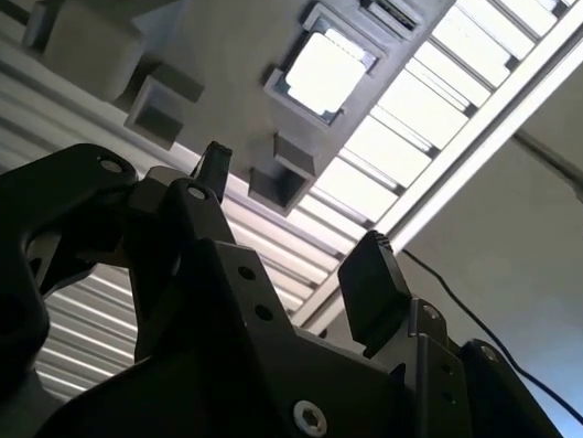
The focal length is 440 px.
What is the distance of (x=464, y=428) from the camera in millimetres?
78

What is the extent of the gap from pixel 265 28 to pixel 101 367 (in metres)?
0.379

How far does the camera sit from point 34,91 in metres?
0.305

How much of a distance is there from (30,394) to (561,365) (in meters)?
2.087

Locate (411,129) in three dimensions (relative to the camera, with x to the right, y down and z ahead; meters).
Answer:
(0.091, -0.068, 0.332)

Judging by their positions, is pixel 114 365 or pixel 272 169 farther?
pixel 114 365

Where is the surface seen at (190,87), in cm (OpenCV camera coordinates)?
(-6.8, -8.8, 29.1)

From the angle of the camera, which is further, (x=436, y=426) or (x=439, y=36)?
(x=439, y=36)

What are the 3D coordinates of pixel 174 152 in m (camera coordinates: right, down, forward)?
(-0.090, -0.051, 0.332)

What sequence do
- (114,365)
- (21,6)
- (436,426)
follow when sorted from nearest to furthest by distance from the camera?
1. (436,426)
2. (21,6)
3. (114,365)

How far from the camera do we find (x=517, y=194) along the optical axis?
1.314 metres

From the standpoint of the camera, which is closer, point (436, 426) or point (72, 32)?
point (436, 426)

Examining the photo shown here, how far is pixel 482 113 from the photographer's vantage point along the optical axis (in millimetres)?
326

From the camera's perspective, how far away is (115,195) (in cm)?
10.3

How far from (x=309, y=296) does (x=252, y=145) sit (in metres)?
0.161

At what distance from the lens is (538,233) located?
4.558ft

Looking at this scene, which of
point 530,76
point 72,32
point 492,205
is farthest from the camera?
point 492,205

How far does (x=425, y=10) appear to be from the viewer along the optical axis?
27.9 centimetres

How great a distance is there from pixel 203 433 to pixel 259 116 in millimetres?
273

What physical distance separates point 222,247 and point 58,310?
39.4cm

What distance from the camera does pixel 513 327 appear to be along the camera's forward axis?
5.268ft

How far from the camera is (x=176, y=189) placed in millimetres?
107

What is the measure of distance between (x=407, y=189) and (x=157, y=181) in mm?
273
